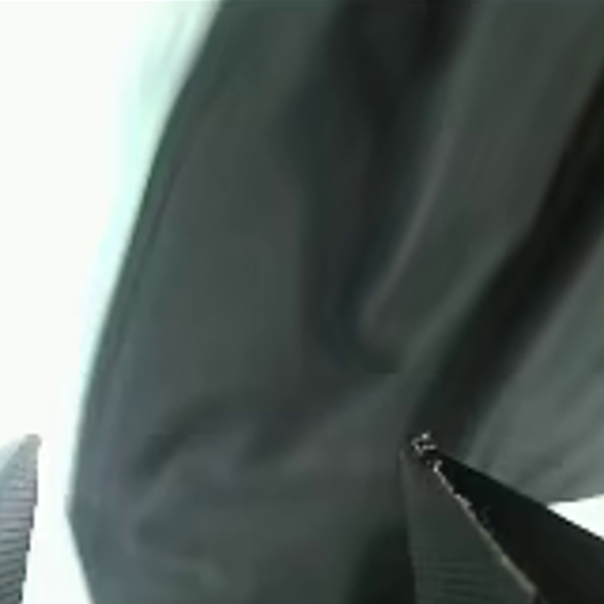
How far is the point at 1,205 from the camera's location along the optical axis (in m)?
0.215

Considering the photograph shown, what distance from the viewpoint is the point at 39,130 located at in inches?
8.34

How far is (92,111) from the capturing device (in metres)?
0.218

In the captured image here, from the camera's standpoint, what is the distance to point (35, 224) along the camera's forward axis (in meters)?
0.223

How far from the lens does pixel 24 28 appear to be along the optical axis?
0.198m

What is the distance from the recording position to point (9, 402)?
9.57 inches

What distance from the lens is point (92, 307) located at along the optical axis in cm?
24.6

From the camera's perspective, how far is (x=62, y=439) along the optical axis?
26.0 cm
